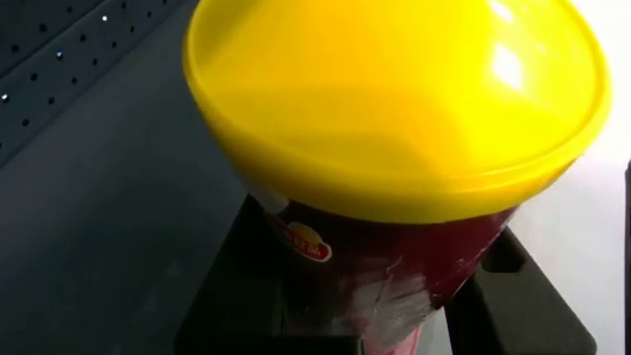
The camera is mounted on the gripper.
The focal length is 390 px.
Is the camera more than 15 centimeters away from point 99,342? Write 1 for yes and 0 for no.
1
